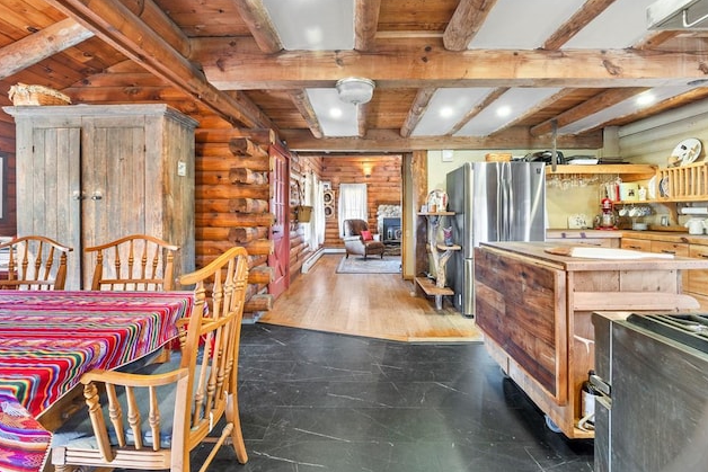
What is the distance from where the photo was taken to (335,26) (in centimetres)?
206

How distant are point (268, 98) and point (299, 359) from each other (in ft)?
8.61

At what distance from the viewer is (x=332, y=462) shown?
1.57 m

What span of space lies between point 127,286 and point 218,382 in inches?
85.0

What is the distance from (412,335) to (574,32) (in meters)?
2.57

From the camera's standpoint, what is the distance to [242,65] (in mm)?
2390

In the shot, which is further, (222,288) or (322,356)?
(322,356)

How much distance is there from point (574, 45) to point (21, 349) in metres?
3.26

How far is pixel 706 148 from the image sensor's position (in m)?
3.42

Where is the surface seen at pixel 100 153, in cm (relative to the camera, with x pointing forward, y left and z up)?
(280, 209, 68)

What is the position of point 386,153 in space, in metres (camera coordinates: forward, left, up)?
(5.50, -0.52, 1.33)

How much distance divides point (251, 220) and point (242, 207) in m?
0.19

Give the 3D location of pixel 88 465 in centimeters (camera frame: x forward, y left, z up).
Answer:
(110, 86, -75)

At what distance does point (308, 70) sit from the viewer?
7.81ft

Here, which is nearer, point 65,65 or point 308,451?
point 308,451

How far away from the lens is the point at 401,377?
238 centimetres

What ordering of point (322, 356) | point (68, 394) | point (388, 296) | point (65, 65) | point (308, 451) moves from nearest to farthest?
point (68, 394)
point (308, 451)
point (322, 356)
point (65, 65)
point (388, 296)

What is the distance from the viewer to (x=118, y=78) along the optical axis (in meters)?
3.45

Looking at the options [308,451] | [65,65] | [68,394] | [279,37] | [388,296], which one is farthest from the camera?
[388,296]

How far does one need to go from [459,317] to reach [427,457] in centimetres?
231

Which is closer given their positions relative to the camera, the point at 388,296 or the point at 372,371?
the point at 372,371

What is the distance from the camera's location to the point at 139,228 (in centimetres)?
281

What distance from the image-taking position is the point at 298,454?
1.62 meters
